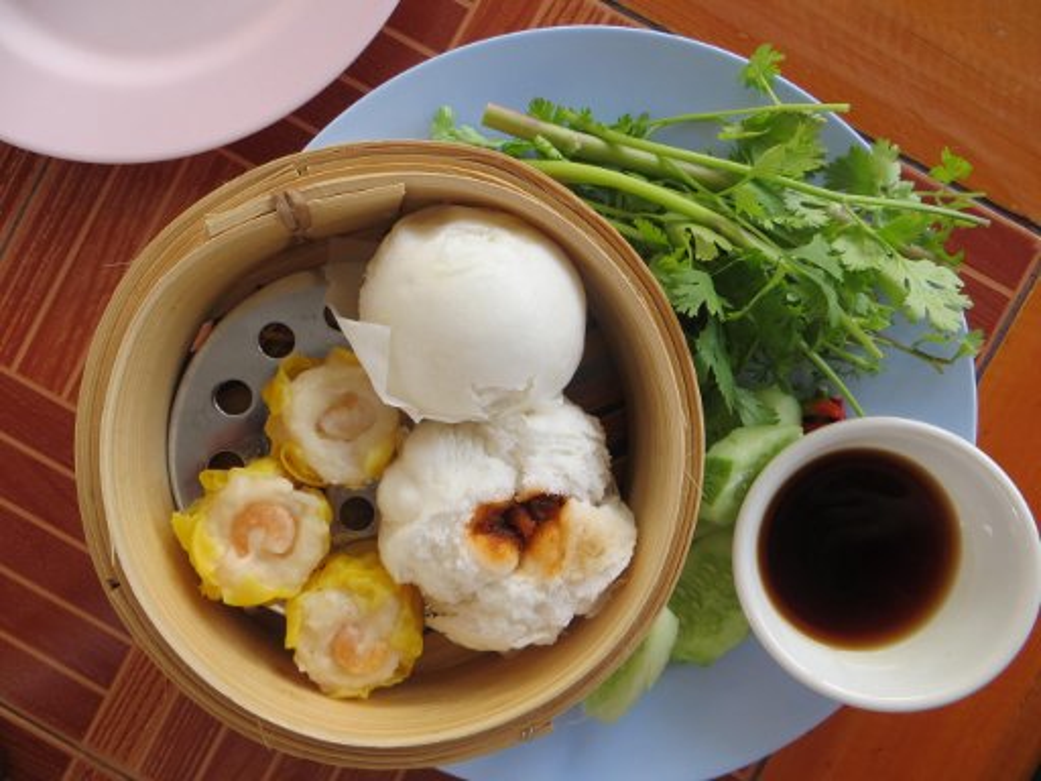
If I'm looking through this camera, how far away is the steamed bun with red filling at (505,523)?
47.0 centimeters.
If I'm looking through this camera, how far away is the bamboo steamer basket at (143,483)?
48.0 centimeters.
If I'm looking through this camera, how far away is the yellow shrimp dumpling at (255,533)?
47.6 centimeters.
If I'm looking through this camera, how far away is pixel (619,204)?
51.9 centimeters.
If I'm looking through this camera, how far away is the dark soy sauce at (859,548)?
54.2 centimeters.
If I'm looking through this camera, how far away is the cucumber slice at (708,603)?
52.3 centimeters.
